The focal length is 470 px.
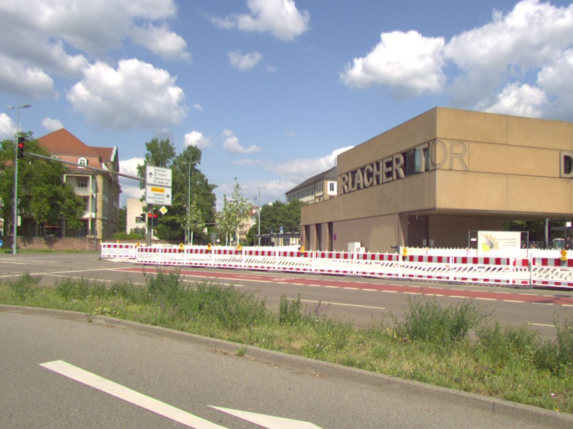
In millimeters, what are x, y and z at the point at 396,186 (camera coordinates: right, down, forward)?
(5983, -1449, 25303)

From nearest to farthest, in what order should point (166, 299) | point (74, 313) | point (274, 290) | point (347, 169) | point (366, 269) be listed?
1. point (74, 313)
2. point (166, 299)
3. point (274, 290)
4. point (366, 269)
5. point (347, 169)

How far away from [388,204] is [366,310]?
54.4 ft

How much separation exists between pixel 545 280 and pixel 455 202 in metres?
6.97

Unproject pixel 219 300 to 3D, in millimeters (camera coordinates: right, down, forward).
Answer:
(-1243, 1569, 8863)

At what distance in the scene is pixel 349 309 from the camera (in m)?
10.4

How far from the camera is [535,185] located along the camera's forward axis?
2313cm

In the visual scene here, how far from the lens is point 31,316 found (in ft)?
29.0

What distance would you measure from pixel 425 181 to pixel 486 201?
305cm

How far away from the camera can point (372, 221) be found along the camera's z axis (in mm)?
28209

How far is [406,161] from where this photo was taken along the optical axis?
2617 cm

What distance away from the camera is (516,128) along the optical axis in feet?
75.4

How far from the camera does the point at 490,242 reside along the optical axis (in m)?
23.2

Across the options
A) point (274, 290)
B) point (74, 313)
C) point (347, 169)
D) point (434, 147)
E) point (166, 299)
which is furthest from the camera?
point (347, 169)

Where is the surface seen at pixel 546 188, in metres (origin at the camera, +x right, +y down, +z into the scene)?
(13.13, -1.29, 23.27)

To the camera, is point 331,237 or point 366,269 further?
point 331,237

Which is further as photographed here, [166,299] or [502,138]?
[502,138]

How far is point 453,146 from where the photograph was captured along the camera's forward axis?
2195 cm

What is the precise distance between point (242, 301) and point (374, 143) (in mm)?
21817

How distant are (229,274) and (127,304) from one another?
10.9 m

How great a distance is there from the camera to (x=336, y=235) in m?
34.0

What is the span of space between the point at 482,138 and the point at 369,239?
899 cm
